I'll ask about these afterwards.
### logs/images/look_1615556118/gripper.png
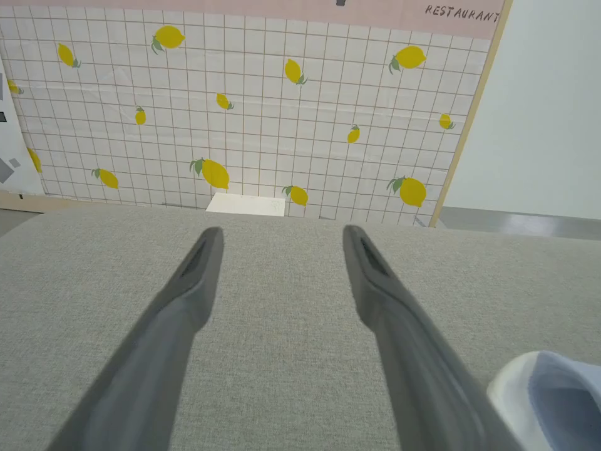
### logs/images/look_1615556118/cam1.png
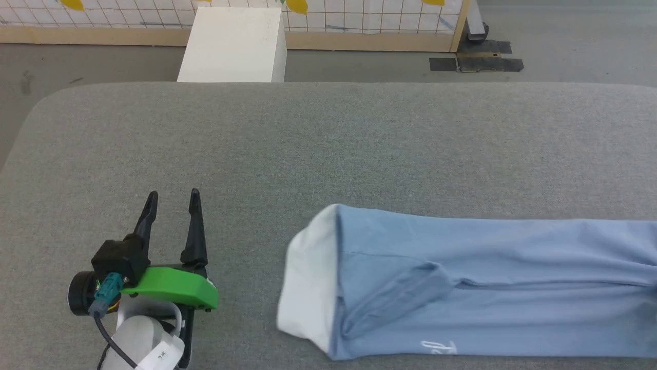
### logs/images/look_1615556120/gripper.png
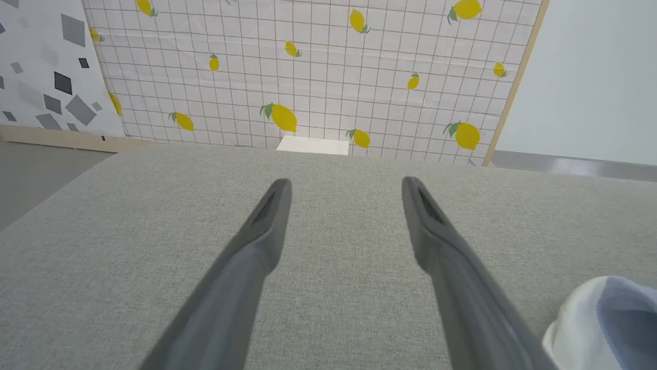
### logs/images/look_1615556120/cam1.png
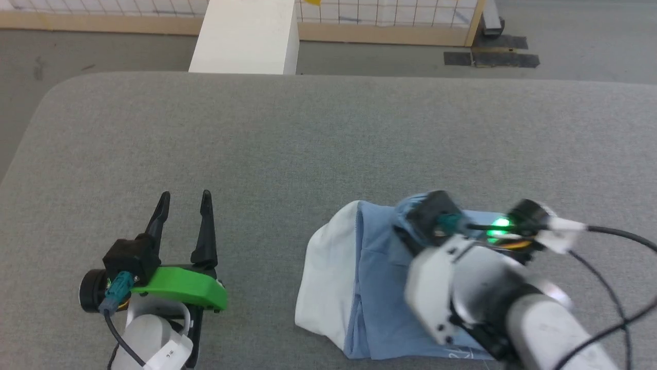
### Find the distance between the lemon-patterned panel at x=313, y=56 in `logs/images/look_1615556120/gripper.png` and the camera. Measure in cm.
about 78.3 cm

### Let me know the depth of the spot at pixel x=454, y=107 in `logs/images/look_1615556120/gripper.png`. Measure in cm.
about 82.8 cm

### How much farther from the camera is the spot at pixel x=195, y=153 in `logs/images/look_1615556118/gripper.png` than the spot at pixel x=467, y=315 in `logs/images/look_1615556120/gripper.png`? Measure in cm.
79.2 cm

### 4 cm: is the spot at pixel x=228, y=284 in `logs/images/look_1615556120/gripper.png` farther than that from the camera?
yes

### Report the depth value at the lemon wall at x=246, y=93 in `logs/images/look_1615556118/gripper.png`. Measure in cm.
about 77.4 cm

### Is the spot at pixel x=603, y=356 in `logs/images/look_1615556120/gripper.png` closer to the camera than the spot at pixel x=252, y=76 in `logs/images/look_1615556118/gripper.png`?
yes

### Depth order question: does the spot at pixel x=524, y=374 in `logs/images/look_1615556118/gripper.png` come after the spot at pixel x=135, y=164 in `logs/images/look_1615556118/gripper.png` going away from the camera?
no

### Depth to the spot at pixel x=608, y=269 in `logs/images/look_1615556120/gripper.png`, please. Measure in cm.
about 24.4 cm

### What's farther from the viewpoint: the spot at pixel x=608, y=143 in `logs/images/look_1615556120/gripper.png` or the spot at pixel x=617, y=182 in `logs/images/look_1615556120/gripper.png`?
the spot at pixel x=608, y=143 in `logs/images/look_1615556120/gripper.png`

